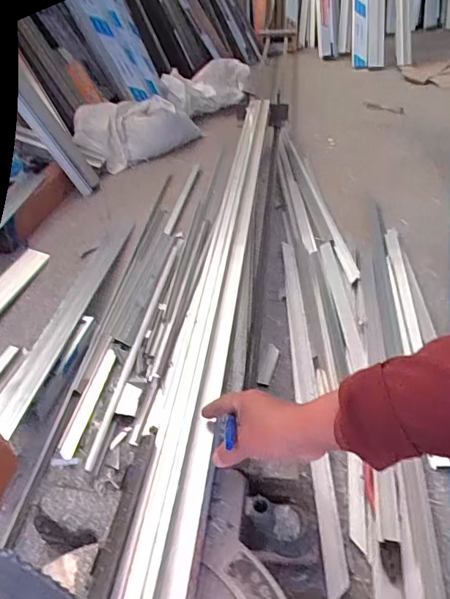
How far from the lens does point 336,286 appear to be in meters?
1.01

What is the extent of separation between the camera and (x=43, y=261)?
3.945 feet

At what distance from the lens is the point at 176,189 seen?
1460mm

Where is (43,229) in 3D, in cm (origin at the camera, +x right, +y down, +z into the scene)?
(-48.6, -18.8, 127.2)

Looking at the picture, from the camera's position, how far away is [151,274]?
42.70 inches

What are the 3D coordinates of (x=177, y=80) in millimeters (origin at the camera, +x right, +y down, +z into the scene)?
(-191, -889, 1921)

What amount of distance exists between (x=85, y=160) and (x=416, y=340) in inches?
45.96

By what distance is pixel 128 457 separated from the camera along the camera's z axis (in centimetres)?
73.4

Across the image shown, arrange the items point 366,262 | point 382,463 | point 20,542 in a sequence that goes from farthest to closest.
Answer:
point 366,262 > point 20,542 > point 382,463

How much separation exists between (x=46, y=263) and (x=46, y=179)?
1.042ft

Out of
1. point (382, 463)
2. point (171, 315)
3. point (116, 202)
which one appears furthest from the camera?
point (116, 202)

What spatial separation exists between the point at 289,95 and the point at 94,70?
113.1cm

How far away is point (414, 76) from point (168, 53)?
1193 mm

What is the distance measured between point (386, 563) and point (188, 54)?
250.8 cm

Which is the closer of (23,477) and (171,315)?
(23,477)

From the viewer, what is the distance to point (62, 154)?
1418 mm

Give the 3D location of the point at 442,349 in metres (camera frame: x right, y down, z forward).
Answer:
(0.161, 0.037, 0.351)

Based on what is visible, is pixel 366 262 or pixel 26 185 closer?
pixel 366 262

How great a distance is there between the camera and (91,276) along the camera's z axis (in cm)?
108.4

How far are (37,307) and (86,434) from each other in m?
0.40

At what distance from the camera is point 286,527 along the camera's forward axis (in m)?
0.57

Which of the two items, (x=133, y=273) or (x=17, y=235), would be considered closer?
(x=133, y=273)

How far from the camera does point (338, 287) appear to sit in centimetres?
100.8
